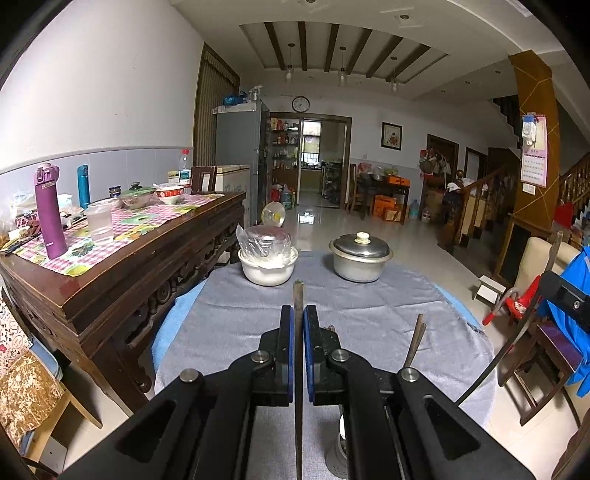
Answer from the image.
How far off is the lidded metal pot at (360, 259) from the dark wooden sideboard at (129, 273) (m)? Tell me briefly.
Roughly 0.614 m.

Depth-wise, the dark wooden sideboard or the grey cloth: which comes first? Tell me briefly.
The dark wooden sideboard, it seems.

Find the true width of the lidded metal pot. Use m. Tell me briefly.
I'd estimate 0.204 m.

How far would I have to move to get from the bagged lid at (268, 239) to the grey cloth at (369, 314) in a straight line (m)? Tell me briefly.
About 0.343 m.

